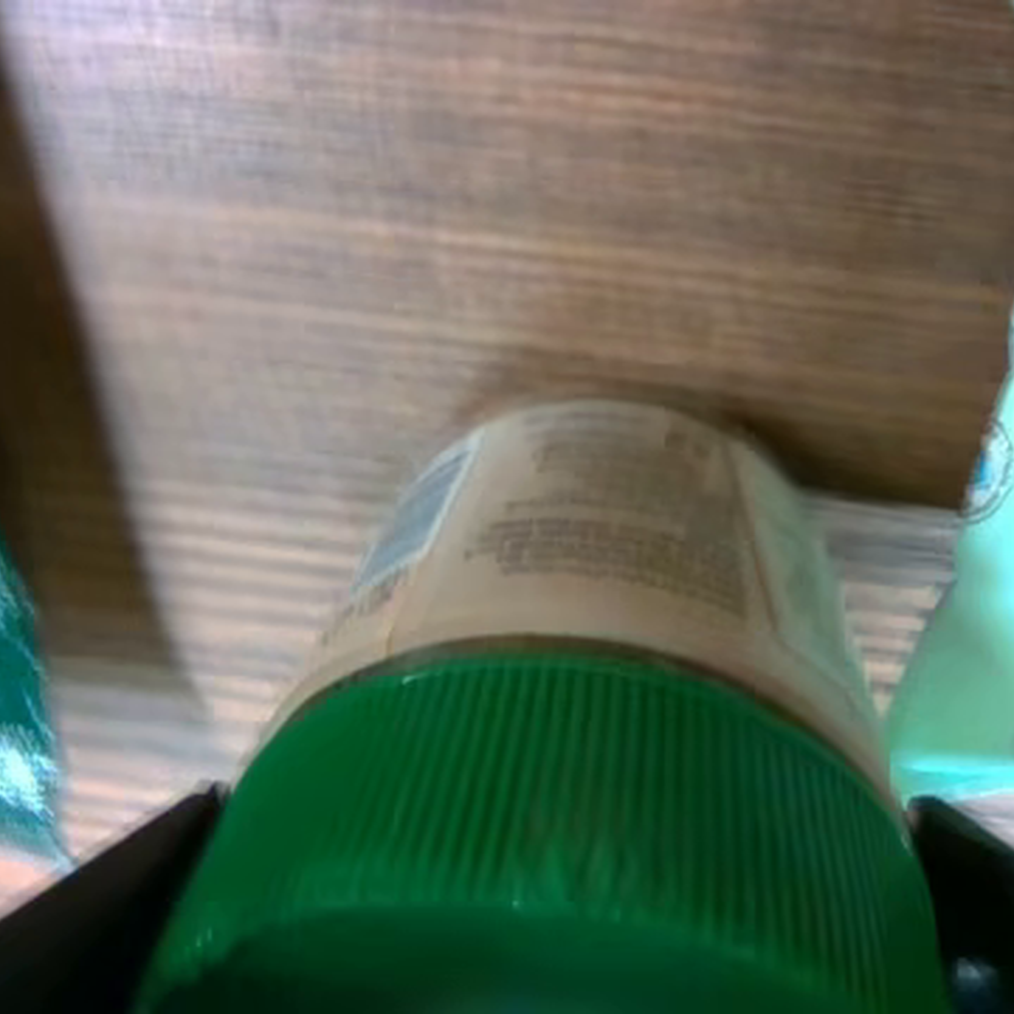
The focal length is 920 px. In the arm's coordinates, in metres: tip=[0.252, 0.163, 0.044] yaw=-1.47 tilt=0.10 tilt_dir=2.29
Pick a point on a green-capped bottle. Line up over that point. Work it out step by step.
Green-capped bottle: at (576, 550)
Going straight down, the gripper lands at: (596, 560)
Error right in the image ~ 0.000 m
Error up in the image ~ 0.027 m
Image right, in the arm's axes = (cos(yaw), sin(yaw)) = (cos(-1.47), sin(-1.47)) = (0.101, -0.995)
Image up, in the arm's axes = (-sin(yaw), cos(yaw)) = (0.995, 0.101)
Move = error right * image right + error up * image up = 0.000 * (0.101, -0.995) + 0.027 * (0.995, 0.101) = (0.027, 0.003) m
Target = tip + move = (0.252, 0.163) + (0.027, 0.003) = (0.279, 0.166) m
Distance to move = sqrt(0.027**2 + 0.003**2) = 0.027 m
Lined up to begin with (within 0.02 m)? 0.027 >= 0.02, so no
